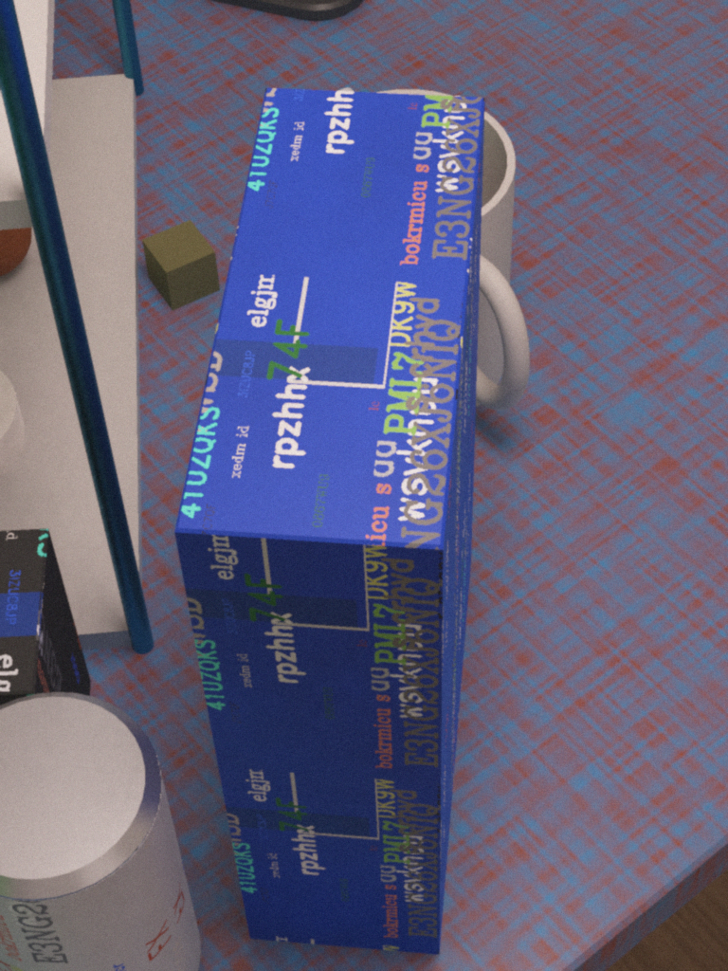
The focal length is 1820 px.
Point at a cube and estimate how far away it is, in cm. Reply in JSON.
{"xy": [181, 265], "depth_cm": 77.9}
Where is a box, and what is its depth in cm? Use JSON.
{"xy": [341, 511], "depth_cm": 43.4}
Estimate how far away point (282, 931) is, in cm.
60.6
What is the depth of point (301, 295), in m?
0.48
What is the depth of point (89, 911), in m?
0.51
